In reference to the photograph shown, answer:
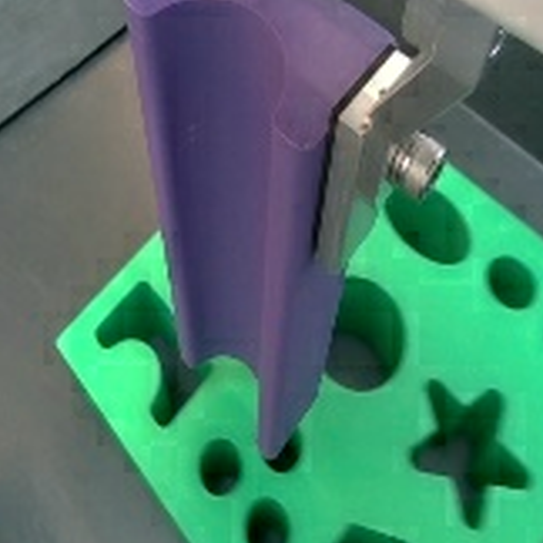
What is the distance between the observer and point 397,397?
0.911 feet

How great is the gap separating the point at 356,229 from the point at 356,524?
0.161 meters

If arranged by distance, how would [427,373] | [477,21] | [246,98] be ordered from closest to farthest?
[477,21]
[246,98]
[427,373]

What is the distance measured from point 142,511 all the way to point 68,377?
0.273ft

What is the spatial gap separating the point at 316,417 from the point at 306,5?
7.23 inches

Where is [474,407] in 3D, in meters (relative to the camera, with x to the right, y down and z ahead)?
(0.106, 0.054, 0.288)

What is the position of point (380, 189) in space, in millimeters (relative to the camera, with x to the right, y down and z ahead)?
(24, -14, 120)

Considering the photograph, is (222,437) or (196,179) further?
(222,437)

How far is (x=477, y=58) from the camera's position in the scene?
0.092 metres

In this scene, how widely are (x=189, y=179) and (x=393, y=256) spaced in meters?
0.183

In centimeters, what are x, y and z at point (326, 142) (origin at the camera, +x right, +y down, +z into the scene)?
(1.1, -2.0, 10.7)

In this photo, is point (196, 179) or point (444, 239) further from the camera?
point (444, 239)

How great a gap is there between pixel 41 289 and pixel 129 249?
64mm

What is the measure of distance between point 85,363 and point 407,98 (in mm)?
228

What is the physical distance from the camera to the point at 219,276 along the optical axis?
193mm

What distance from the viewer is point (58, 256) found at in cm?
36.4

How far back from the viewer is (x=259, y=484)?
25.8 centimetres

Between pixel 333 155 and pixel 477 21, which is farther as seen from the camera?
pixel 333 155

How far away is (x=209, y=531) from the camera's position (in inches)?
9.76

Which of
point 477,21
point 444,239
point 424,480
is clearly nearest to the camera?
point 477,21

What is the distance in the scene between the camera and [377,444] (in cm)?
26.7

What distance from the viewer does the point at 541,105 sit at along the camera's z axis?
15.30 inches

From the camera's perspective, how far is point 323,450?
26.5cm
